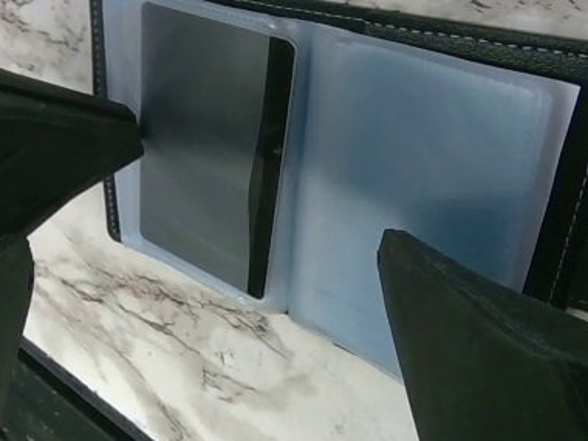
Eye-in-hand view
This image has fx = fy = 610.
the spot at pixel (486, 430) camera depth: 9.4 cm
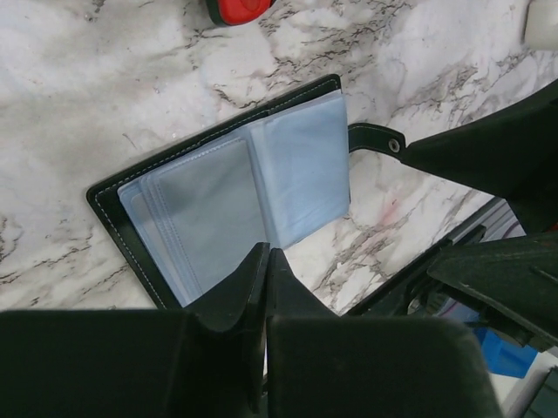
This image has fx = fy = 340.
the spot at pixel (358, 174) camera depth: 27.6 cm
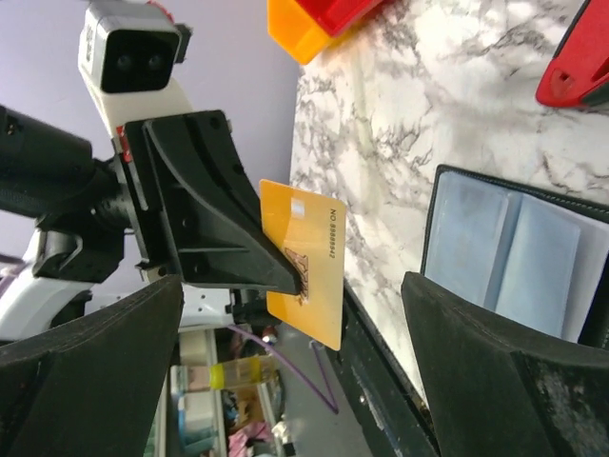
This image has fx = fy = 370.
the spot at pixel (64, 332) camera depth: 8.7 cm
